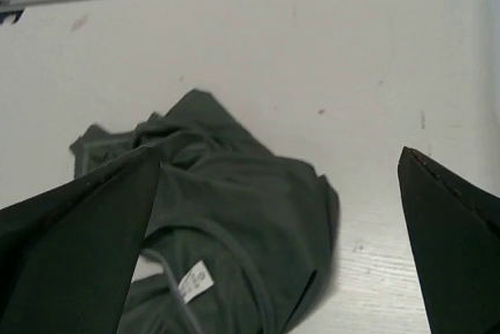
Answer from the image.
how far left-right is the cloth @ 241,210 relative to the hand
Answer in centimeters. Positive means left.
4.6

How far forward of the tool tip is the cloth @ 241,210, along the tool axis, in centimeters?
11.3

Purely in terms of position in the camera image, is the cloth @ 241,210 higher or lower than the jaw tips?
lower

